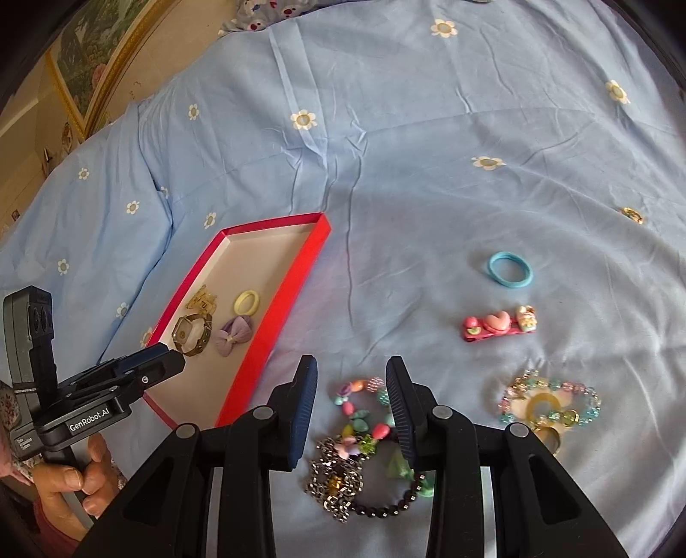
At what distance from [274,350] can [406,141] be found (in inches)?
14.38

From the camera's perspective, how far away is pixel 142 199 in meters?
0.594

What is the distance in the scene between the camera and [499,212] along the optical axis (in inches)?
8.59

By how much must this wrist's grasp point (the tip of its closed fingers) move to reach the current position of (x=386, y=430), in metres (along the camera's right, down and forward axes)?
(0.022, 0.046, 0.015)

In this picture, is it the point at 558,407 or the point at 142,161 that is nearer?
the point at 558,407

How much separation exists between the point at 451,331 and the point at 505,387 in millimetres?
61

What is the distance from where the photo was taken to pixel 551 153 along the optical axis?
0.242 metres

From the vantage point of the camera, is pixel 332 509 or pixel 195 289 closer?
pixel 332 509

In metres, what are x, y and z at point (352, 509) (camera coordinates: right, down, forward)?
(0.002, 0.136, 0.127)

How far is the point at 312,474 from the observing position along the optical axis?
154 millimetres

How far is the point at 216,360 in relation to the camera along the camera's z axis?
0.259 metres

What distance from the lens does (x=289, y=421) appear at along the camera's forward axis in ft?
0.246

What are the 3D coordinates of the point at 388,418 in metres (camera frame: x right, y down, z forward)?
(0.027, 0.083, 0.163)

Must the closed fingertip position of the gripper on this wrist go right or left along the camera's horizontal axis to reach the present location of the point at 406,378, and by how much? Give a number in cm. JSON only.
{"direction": "right", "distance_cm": 2.1}

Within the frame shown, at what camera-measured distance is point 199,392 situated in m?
0.239

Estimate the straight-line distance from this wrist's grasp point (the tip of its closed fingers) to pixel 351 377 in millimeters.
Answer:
71

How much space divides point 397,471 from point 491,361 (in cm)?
9.6

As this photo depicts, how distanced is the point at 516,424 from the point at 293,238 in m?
0.321

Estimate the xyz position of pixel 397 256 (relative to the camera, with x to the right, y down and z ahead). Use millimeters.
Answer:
(50, -39, 264)

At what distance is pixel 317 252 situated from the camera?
297 millimetres

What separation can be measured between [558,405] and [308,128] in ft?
1.681

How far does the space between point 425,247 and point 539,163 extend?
0.705 ft

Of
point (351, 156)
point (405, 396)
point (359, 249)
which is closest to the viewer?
point (405, 396)

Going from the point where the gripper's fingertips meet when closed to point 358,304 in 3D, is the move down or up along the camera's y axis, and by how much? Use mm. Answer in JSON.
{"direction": "up", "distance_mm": 27}

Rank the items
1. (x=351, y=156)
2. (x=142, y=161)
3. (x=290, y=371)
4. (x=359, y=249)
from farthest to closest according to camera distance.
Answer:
(x=142, y=161) > (x=351, y=156) > (x=359, y=249) > (x=290, y=371)

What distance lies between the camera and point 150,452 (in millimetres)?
220

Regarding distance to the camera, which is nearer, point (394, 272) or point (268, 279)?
point (394, 272)
